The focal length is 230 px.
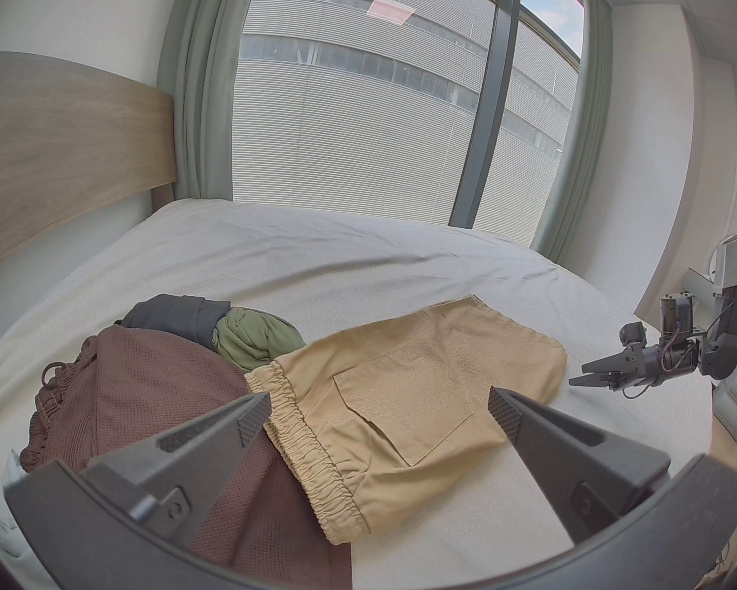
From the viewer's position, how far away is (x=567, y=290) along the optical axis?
729 millimetres

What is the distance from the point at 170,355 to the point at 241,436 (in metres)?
0.193

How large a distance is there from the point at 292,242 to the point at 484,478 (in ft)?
2.101

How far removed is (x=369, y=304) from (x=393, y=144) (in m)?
1.083

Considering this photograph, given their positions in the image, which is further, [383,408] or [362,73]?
[362,73]

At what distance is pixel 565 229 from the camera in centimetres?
143.3

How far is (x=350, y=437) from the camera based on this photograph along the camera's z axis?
18.2 cm

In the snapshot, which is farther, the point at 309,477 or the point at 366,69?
the point at 366,69

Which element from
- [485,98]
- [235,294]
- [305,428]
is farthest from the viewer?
[485,98]

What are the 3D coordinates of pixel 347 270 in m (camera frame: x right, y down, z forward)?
(-0.048, -0.057, 0.531)

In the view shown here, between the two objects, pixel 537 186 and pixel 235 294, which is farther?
pixel 537 186

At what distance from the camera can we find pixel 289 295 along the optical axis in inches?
16.05

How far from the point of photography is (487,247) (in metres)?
1.020

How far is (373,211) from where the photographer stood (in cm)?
128.6

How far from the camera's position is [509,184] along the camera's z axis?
130.5 cm

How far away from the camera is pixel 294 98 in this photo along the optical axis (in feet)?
2.814

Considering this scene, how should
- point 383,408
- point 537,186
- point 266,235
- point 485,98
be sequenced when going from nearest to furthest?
point 383,408 < point 266,235 < point 485,98 < point 537,186

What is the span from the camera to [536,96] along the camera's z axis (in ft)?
3.270

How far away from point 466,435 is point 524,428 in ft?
0.569

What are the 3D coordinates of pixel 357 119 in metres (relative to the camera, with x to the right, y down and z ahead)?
(-0.063, -0.886, 0.990)

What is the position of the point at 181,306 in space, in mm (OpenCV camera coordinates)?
(-237, 19, 249)

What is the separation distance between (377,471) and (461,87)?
1.681 metres

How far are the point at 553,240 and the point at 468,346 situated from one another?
5.790 ft
